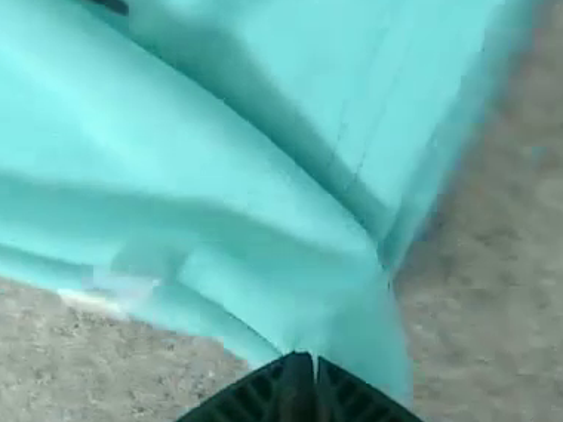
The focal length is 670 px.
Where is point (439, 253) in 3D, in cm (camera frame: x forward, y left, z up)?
(14.9, -3.6, -1.0)

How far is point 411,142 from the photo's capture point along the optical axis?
0.446 ft

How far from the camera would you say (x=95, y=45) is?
0.447 ft

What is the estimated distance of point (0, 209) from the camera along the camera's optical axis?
15.9cm

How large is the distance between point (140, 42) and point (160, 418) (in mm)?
109

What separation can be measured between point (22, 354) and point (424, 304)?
0.373 ft

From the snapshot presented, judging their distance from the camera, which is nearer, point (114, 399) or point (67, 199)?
point (67, 199)

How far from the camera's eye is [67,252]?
0.524 feet

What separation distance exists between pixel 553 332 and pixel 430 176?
0.167 feet

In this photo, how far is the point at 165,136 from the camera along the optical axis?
5.50 inches

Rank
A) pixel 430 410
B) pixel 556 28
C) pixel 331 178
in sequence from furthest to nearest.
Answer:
1. pixel 430 410
2. pixel 331 178
3. pixel 556 28

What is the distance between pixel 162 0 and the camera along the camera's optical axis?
133mm

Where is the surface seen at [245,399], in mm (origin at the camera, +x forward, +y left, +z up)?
(115, 6, -33)

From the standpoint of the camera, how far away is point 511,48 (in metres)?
0.124

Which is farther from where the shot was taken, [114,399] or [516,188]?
[114,399]

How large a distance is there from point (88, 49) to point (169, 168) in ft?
0.088

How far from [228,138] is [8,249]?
65mm

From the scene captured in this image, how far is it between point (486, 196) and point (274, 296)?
51 mm

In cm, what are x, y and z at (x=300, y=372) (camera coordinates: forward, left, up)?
(12.1, -0.3, -3.0)

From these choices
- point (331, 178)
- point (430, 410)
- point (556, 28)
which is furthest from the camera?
point (430, 410)

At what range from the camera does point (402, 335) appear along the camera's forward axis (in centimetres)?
16.0

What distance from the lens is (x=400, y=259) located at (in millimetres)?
149
